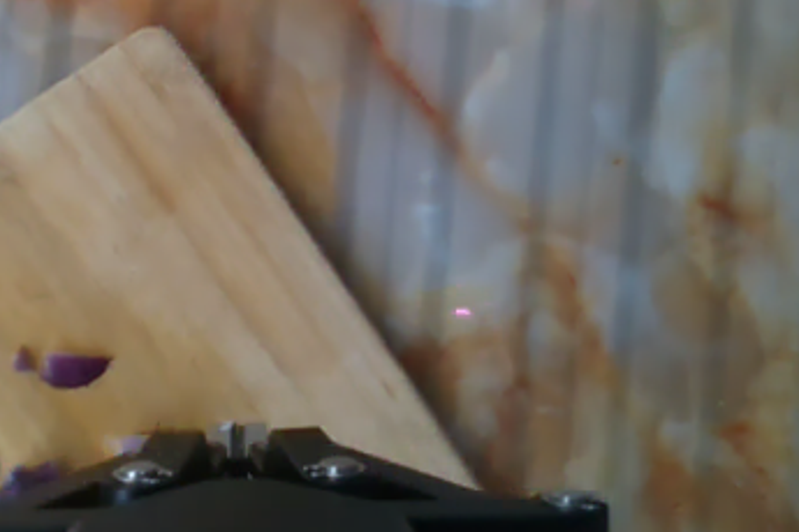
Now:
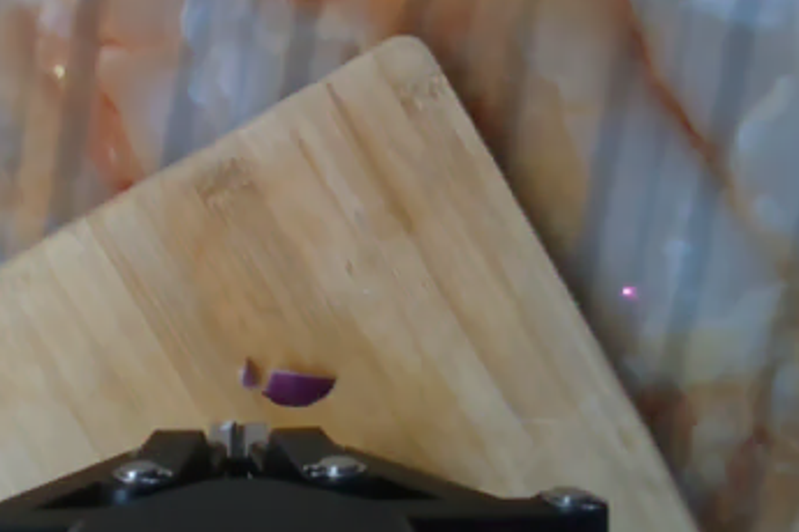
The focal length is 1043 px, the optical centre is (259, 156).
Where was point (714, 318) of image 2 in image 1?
[463, 274]
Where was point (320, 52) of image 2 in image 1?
[76, 51]
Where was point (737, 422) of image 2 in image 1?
[499, 371]
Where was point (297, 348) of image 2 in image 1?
[71, 330]
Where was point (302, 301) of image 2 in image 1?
[70, 286]
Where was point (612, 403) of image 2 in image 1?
[371, 359]
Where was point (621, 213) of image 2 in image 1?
[369, 183]
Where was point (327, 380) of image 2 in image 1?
[103, 359]
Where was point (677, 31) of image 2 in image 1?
[403, 13]
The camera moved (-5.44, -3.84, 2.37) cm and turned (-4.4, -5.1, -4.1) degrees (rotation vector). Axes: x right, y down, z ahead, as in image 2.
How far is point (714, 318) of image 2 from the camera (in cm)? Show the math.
Same point in image 1: (463, 274)
Lens distortion: small
Without the rotation = (463, 274) rotated by (4.4, 5.1, 4.1) degrees = (553, 213)
Disparity in x = 553 - 714 = -161 px
Pixels from centre = 553 - 259 = 294 px
Depth = (focal length × move right - pixels from centre × move ahead) / disparity = (1043 × (-5.44) - 294 × 2.37) / (-161) = (-5673.92 - 696.78) / (-161) = -6370.7 / (-161) = 39.6 cm
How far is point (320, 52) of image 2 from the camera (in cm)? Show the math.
Same point in image 1: (76, 51)
Lens distortion: small
Without the rotation = (76, 51) rotated by (4.4, 5.1, 4.1) degrees = (180, -39)
Disparity in x = 180 - 320 = -140 px
Pixels from centre = 180 - 259 = -79 px
Depth = (focal length × move right - pixels from centre × move ahead) / disparity = (1043 × (-5.44) - (-79) × 2.37) / (-140) = (-5673.92 - (-187.23)) / (-140) = -5486.69 / (-140) = 39.2 cm
